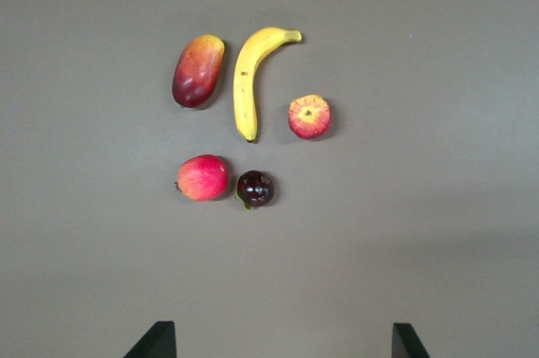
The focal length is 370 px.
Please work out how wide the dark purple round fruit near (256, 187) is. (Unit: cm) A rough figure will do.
6
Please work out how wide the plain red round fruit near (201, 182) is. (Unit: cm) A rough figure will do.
8
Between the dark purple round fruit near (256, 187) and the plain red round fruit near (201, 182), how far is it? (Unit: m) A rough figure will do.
0.09
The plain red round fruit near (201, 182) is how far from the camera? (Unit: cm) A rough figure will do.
58
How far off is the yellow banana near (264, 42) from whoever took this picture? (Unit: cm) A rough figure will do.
58
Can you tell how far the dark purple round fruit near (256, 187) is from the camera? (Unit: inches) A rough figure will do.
23
